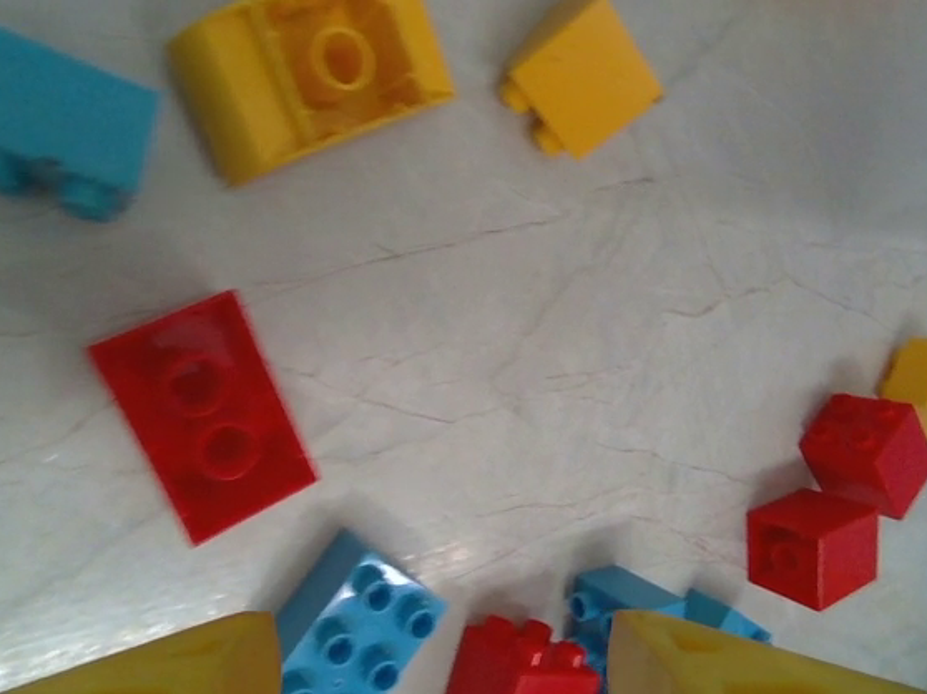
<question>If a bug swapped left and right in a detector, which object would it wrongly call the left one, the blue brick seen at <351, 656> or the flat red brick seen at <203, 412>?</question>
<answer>the blue brick</answer>
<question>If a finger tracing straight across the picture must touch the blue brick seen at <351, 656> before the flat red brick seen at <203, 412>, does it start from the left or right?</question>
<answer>right</answer>
